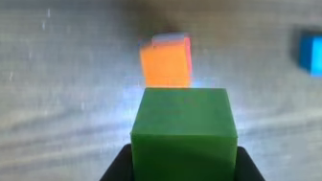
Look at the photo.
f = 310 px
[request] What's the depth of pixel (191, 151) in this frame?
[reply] 78 mm
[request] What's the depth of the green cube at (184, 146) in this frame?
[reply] 77 mm
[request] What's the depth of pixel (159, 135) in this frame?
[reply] 77 mm
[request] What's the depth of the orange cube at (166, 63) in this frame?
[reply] 191 mm
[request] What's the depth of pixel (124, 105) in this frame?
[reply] 268 mm
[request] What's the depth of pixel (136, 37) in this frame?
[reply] 255 mm
